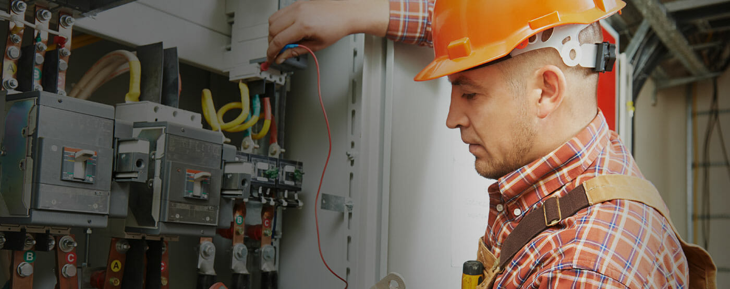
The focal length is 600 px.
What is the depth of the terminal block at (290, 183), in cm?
160.4
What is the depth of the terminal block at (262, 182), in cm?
154.0
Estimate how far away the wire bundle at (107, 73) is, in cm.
139.9
